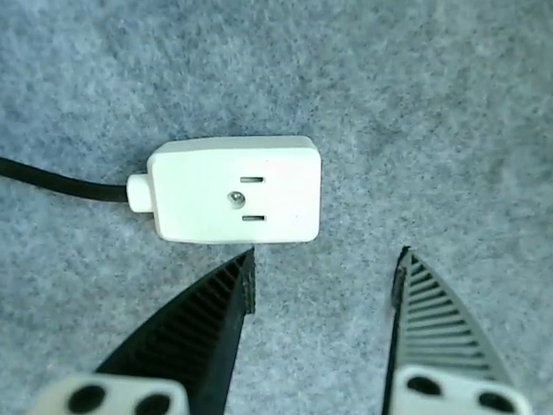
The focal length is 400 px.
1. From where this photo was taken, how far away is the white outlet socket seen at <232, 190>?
Around 0.116 m.
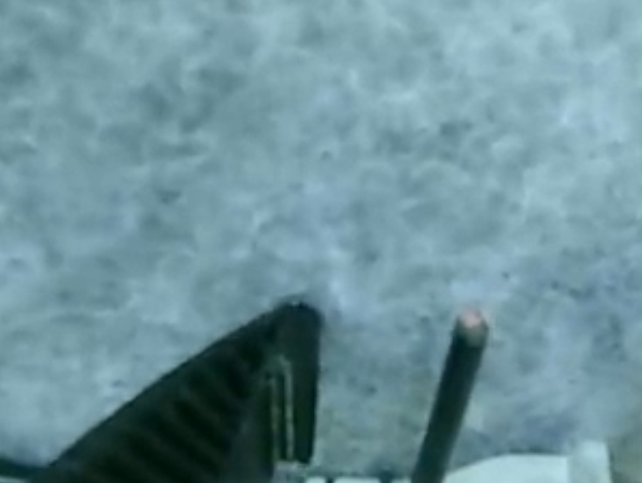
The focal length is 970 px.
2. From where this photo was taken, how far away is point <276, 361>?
Around 0.113 m.
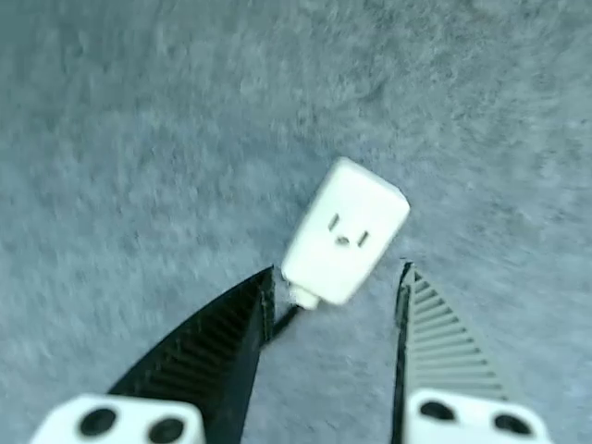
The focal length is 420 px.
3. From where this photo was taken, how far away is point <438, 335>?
Around 0.097 m.
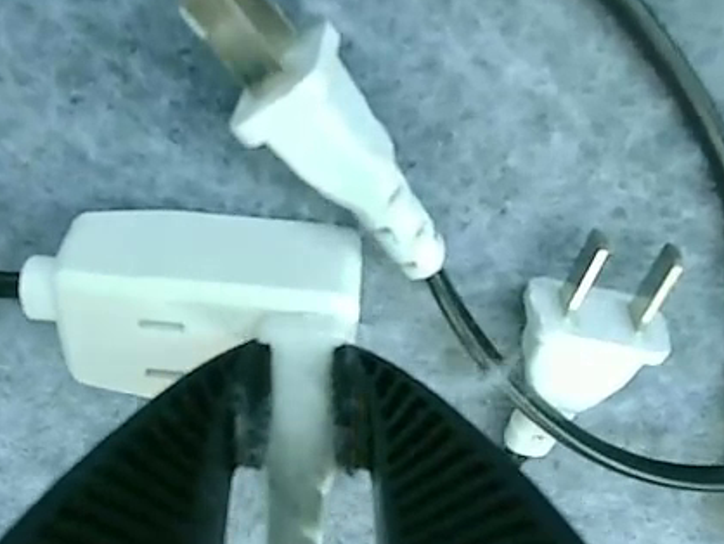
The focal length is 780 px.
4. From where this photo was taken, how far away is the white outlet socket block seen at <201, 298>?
Around 0.123 m.
